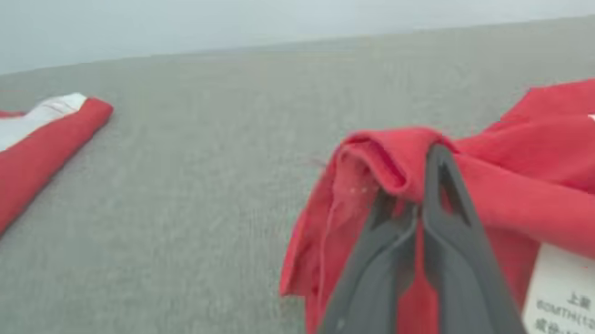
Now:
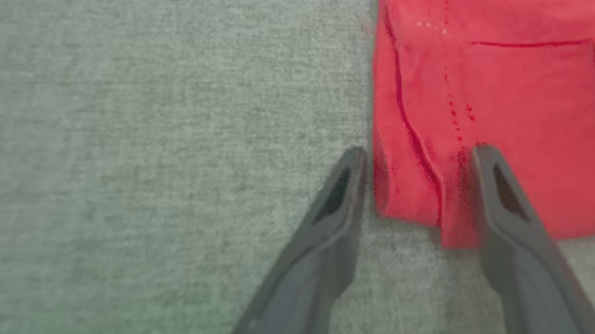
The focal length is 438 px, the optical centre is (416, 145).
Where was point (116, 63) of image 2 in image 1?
[233, 296]
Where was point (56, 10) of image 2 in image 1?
[192, 267]
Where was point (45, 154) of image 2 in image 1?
out of view
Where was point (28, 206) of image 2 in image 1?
out of view
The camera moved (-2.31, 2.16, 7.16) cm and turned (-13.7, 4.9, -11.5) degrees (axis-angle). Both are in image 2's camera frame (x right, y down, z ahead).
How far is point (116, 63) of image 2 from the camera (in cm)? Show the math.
Match in image 1: (233, 296)
Lens distortion: too large to triangulate
Depth by eye ~ 10.3 cm
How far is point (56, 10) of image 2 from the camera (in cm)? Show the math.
Match in image 1: (192, 267)
Lens distortion: too large to triangulate
Depth by eye ~ 10.8 cm
